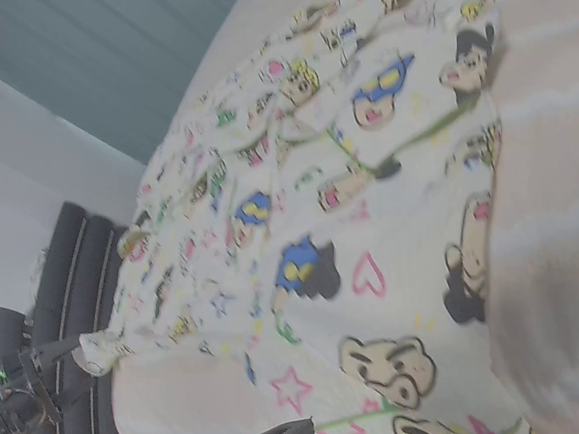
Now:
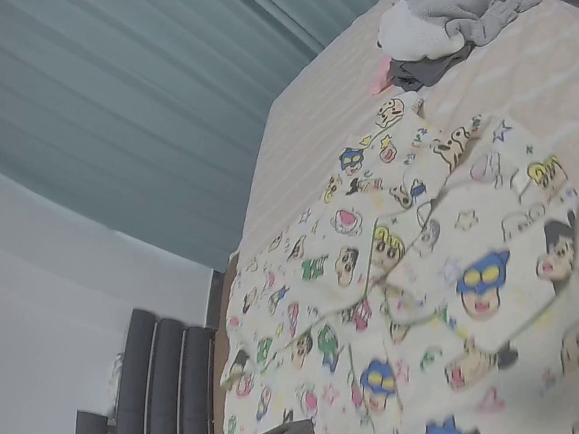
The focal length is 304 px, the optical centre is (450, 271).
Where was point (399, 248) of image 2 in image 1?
[312, 82]
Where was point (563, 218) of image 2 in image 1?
[480, 30]
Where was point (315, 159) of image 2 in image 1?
[264, 31]
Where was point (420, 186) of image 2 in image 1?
[351, 27]
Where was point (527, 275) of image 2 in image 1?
[429, 81]
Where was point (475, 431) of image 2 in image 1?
[329, 244]
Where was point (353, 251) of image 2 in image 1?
[270, 95]
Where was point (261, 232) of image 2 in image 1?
[194, 102]
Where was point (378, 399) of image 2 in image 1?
[246, 230]
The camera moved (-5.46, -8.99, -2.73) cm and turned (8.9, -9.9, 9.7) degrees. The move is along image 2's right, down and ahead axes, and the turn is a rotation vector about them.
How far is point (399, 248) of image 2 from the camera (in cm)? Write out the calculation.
Same point in image 1: (312, 82)
Lens distortion: too large to triangulate
Depth ≈ 31.0 cm
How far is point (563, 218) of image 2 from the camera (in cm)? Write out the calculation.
Same point in image 1: (480, 30)
Lens distortion: too large to triangulate
Depth ≈ 20.6 cm
